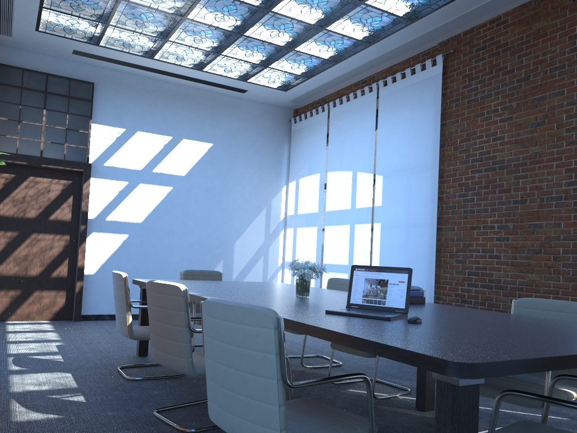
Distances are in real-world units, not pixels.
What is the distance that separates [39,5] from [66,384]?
4.60m

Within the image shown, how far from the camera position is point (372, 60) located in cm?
710

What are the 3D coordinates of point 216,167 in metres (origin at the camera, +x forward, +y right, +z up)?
(8.86, -1.28, 1.23)

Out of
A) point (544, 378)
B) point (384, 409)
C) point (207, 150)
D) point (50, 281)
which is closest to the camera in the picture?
point (544, 378)

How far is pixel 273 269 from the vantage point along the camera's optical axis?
9397mm

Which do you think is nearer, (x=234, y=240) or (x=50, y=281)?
(x=50, y=281)

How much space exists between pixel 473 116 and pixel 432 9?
1.31m

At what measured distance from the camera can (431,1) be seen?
18.0 ft

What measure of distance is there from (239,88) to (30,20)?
154 inches

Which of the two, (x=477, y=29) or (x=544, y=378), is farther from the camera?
(x=477, y=29)

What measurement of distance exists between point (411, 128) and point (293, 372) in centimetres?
368

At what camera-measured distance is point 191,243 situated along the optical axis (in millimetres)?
8612

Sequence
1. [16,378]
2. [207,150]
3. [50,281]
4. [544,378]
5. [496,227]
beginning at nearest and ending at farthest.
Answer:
[544,378], [16,378], [496,227], [50,281], [207,150]

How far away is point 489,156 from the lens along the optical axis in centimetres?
567

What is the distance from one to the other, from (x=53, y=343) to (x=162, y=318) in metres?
3.29

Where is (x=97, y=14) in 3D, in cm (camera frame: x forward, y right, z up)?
(619, -236, 275)

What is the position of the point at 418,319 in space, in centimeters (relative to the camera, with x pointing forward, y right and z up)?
(256, 67, -43)

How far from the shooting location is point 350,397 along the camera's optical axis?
13.5 ft

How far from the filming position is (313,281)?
28.0 ft

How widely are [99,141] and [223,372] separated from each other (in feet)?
22.1

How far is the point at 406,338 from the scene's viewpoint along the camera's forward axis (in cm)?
201

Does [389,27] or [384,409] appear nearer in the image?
[384,409]

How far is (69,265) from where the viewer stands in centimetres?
769
